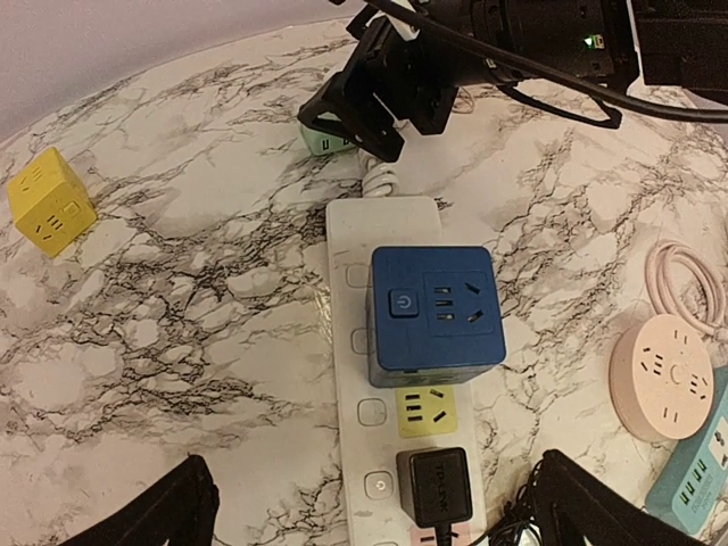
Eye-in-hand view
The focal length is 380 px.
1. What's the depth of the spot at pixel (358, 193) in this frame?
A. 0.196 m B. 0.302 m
B.
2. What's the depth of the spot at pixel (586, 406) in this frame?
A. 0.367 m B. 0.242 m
B.
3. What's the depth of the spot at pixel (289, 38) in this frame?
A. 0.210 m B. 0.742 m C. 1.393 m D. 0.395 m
D.
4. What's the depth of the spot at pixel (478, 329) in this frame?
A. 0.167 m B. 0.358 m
A.
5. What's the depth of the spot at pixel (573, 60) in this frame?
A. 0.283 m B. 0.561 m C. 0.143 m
C.
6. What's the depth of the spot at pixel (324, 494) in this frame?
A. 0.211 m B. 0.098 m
A.
